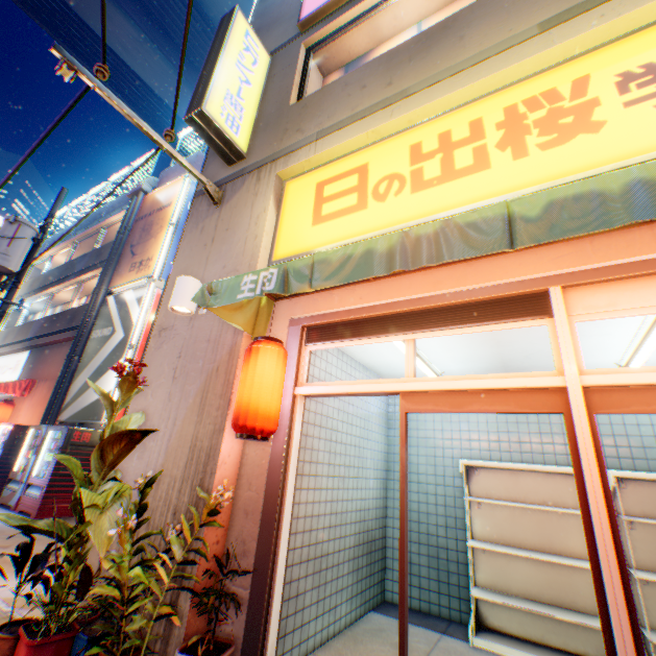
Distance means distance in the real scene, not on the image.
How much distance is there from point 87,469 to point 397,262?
33.5 feet

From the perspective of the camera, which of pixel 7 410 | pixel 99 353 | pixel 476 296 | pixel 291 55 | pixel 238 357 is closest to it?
pixel 476 296

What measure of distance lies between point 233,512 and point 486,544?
10.6 feet

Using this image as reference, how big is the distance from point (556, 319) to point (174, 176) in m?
14.9

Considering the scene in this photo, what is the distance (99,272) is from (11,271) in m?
4.33

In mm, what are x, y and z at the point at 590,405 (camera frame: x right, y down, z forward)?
(1732, 509, 2211)

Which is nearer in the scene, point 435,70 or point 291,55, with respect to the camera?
point 435,70

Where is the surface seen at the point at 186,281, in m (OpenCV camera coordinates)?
(-1.68, -0.56, 3.95)

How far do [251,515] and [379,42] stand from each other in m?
7.19

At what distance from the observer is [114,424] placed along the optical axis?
12.0 ft

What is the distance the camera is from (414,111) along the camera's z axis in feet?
11.9

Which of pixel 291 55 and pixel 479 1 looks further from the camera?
pixel 291 55

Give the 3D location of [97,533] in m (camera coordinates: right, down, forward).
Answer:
(-1.85, 1.65, 2.69)

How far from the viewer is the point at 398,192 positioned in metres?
3.46

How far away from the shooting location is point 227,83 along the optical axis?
5.00 metres

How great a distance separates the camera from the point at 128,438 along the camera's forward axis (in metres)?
3.29

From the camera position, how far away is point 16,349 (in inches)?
610

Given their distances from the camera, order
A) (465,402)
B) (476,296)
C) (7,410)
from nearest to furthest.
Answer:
(465,402)
(476,296)
(7,410)

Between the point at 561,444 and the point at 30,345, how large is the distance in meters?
19.1

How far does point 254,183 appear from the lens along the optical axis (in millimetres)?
4765

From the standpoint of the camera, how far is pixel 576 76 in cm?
290

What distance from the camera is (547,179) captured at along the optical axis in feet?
8.83
